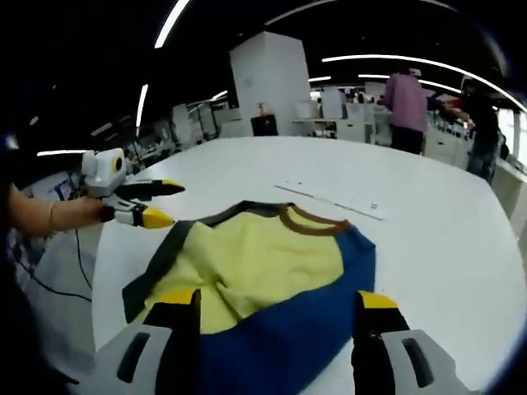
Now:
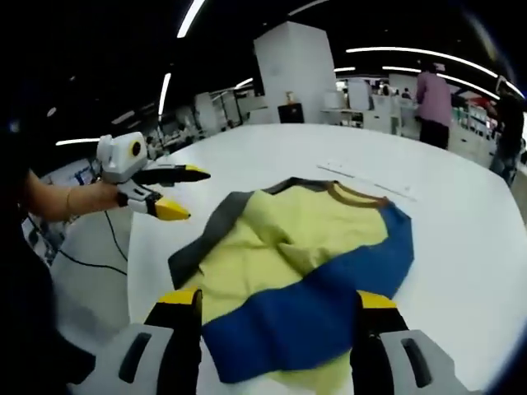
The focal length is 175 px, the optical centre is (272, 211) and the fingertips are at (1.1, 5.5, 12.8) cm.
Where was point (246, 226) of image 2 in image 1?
[186, 262]
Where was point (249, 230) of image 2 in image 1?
[190, 265]
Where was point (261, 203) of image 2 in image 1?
[199, 238]
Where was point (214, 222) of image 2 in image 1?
[158, 256]
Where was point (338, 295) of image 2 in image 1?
[277, 346]
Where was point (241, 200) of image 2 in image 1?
[182, 233]
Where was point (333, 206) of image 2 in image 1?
[285, 236]
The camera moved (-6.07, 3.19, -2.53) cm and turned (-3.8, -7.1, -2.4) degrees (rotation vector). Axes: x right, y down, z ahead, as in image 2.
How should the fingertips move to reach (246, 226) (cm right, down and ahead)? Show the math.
In image 1: (186, 262)
Lens distortion: too large to triangulate
Depth by eye ≈ 28.1 cm
Right of the camera ≈ -4.3 cm
Down from the camera ≈ 2.5 cm
Offset = (right, down, depth) - fingertips = (-4.3, 2.5, 28.1) - (1.1, 5.5, 12.8) = (-5.4, -3.0, 15.3) cm
Would the fingertips close on that exact spot? no
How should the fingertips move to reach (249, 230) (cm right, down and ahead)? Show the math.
In image 1: (190, 265)
Lens distortion: too large to triangulate
Depth by eye ≈ 27.9 cm
Right of the camera = (x - centre x) × depth / focal length = (249 - 272) × 27.9 / 175 = -3.7 cm
Down from the camera = (y - centre y) × depth / focal length = (230 - 211) × 27.9 / 175 = 3.0 cm
Offset = (right, down, depth) - fingertips = (-3.7, 3.0, 27.9) - (1.1, 5.5, 12.8) = (-4.8, -2.5, 15.1) cm
Would the fingertips close on that exact spot? no
